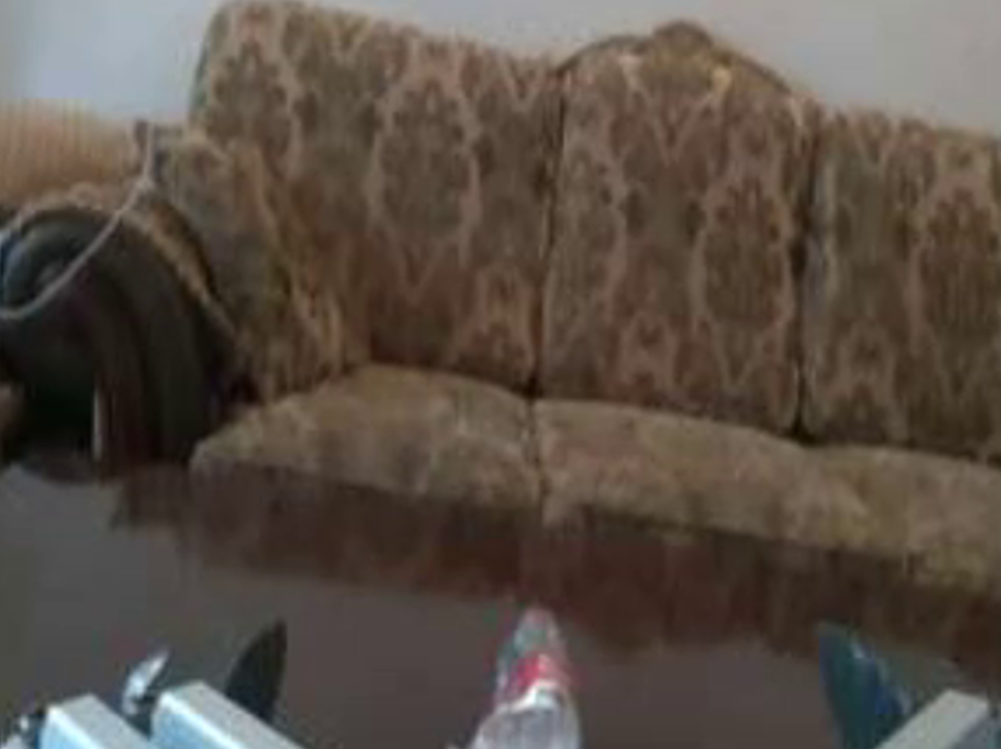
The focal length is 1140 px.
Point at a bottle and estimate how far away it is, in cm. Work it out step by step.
Pixel: (526, 740)
Opposite edges: (495, 692), (579, 735)
Span in pixels = sqrt((579 - 495)^2 + (735 - 692)^2) = 94 px
Real span: about 6.7 cm
Distance from the camera = focal length * real span / span in pixels = 1140 * 6.7 / 94 = 81.3 cm
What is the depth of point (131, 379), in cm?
175.9
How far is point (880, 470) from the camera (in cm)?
214.4
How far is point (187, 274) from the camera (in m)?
1.806
